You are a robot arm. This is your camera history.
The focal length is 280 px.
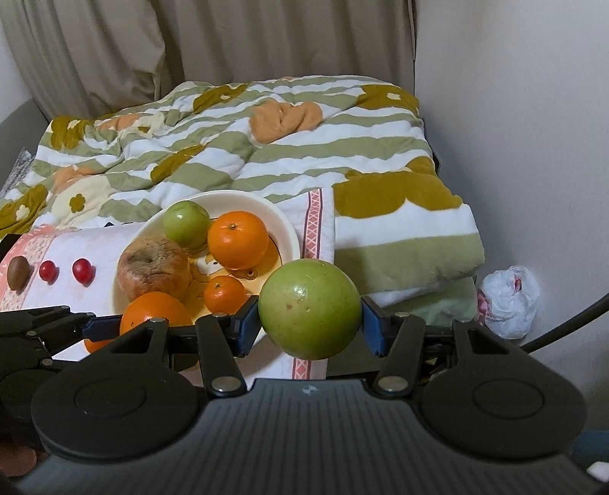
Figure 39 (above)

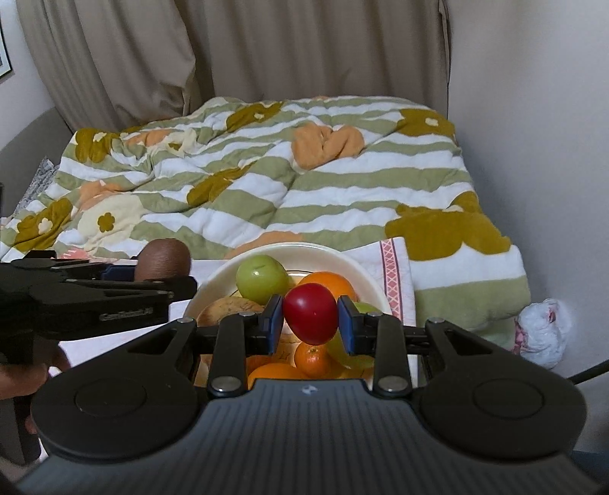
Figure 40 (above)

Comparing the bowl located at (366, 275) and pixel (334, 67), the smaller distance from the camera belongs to the bowl located at (366, 275).
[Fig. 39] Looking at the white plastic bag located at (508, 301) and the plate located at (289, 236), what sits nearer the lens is the plate.
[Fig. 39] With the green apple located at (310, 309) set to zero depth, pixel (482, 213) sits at 22.8 inches.
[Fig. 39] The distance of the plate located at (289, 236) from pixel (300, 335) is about 6.1 inches.
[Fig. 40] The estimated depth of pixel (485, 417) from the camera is 1.6 inches.
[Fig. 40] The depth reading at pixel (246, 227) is 24.9 inches.
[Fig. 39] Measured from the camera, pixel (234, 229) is 9.8 inches away.
